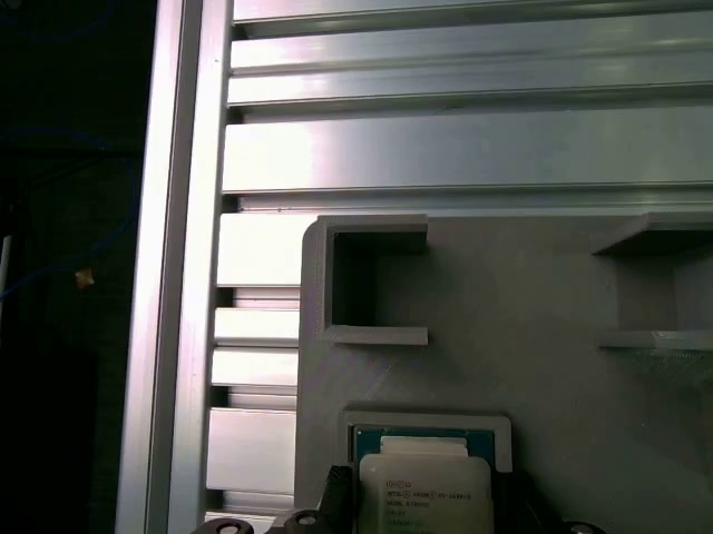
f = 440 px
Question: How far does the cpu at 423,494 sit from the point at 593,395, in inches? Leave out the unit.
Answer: 2.6

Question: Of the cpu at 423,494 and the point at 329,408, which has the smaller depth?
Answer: cpu at 423,494

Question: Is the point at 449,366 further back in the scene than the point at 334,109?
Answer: No.

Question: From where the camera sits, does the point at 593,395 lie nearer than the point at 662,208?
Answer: Yes.

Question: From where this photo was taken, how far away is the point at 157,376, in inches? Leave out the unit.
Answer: 6.8

